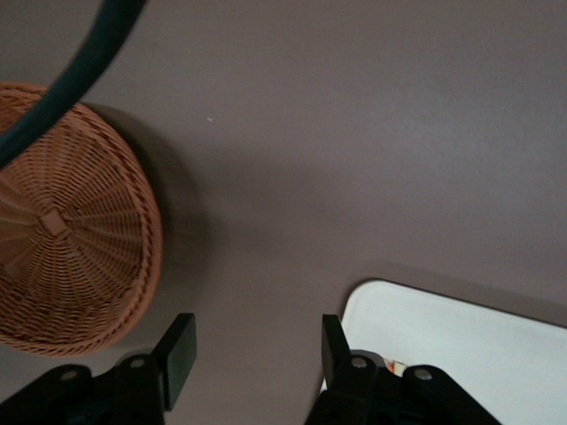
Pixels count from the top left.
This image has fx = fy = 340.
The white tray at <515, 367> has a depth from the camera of 37.2 cm.
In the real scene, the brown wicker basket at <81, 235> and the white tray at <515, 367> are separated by 50.4 cm, point to point.
